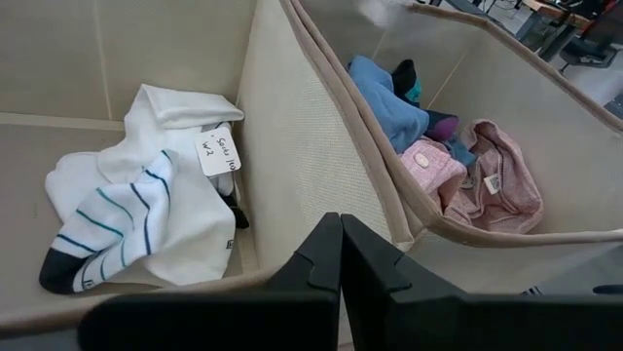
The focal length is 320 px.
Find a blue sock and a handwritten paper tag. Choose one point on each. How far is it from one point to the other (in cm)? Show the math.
Blue sock: at (390, 102), depth: about 31.6 cm
Handwritten paper tag: at (216, 147), depth: about 31.6 cm
Offset in the image plane: about 18.1 cm
Depth offset = 31.6 - 31.6 = 0.0 cm
Distance = sqrt(offset in the image plane^2 + depth offset^2) = sqrt(18.1^2 + 0.0^2) = 18.1 cm
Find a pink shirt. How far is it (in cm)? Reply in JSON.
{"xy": [506, 180], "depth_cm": 36.2}
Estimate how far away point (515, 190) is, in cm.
35.3
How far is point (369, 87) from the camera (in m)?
0.319
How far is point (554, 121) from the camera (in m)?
0.339
